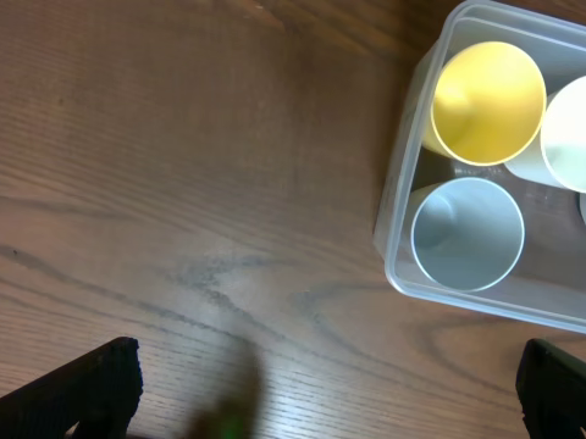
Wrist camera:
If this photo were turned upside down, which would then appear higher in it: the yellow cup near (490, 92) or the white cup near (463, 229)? the white cup
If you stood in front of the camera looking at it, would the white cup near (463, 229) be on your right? no
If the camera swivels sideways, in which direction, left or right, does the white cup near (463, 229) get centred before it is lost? right
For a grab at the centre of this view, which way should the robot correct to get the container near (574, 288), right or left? right
